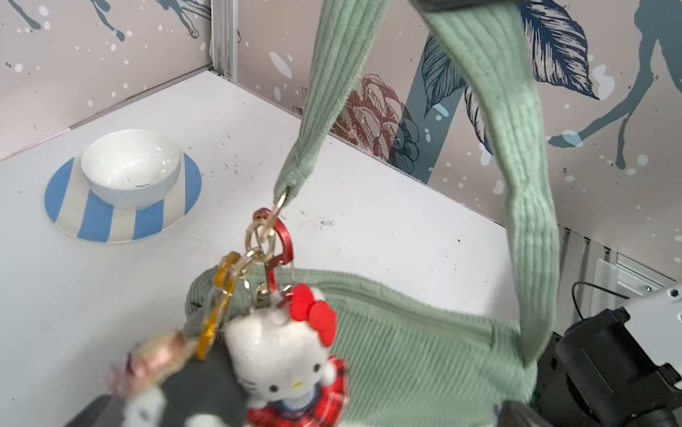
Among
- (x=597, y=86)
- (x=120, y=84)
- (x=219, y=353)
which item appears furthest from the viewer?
(x=120, y=84)

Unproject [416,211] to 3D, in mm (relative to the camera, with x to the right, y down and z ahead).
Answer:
(118, -5, 631)

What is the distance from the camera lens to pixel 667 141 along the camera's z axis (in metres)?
0.545

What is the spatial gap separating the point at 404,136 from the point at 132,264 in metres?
0.503

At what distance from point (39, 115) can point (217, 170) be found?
0.310 metres

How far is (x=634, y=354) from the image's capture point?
1.124ft

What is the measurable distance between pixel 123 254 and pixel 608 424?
51.6 centimetres

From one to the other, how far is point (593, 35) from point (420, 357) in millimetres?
485

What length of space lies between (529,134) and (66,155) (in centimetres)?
65.5

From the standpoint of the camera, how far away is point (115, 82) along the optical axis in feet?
2.298

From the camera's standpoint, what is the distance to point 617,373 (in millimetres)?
344

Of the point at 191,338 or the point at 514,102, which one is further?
the point at 191,338

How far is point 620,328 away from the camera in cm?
35.3

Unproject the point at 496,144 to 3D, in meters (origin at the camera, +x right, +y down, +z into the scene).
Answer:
(0.047, -0.020, 0.122)

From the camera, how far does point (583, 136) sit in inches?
23.22

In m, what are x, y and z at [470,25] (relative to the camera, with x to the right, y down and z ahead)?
(0.036, -0.049, 0.109)

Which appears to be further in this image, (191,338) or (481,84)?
(191,338)

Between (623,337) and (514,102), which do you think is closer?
(514,102)

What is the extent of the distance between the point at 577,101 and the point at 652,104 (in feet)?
0.265

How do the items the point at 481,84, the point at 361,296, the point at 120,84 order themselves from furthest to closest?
the point at 120,84 > the point at 361,296 > the point at 481,84

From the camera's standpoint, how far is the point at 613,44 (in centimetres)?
51.7

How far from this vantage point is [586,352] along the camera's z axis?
364mm

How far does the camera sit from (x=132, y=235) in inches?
19.03
